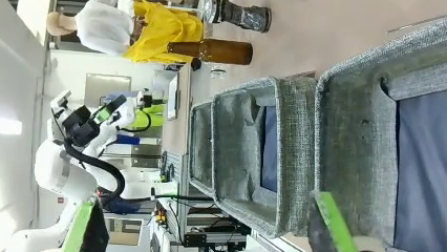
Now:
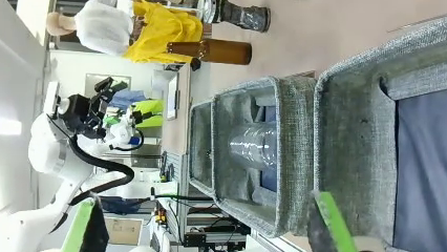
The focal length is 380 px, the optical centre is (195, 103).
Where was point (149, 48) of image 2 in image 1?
[149, 48]
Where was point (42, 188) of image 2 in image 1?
[42, 189]
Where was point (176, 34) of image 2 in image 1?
[177, 34]
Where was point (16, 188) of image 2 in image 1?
[16, 188]
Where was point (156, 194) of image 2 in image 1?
[157, 194]
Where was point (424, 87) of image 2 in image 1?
[425, 87]
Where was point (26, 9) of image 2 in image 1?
[27, 9]
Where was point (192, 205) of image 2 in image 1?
[192, 205]
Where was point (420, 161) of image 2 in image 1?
[421, 161]
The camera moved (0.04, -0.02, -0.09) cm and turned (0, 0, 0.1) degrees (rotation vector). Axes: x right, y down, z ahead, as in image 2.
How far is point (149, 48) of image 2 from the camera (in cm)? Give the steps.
Match in image 1: (149, 48)
Lens distortion: small
Without the rotation = (149, 48) rotated by (0, 0, -0.1) degrees = (149, 48)
Disparity in x = 149 - 149 = 0 px, too small to triangulate
Depth ≈ 275.7 cm
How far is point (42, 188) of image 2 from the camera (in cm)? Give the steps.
Match in image 1: (42, 189)
Lens distortion: too large to triangulate
Depth ≈ 543.2 cm
